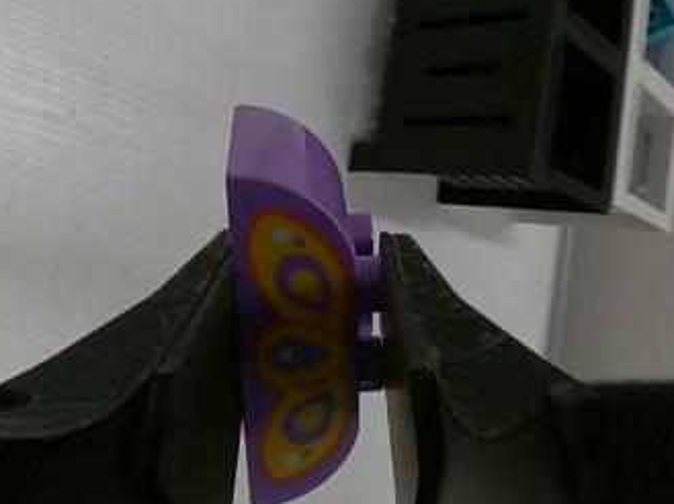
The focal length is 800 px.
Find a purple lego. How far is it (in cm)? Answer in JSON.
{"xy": [308, 281], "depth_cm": 12.7}
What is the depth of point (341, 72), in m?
0.51
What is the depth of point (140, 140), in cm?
39.8
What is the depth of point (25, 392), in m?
0.08
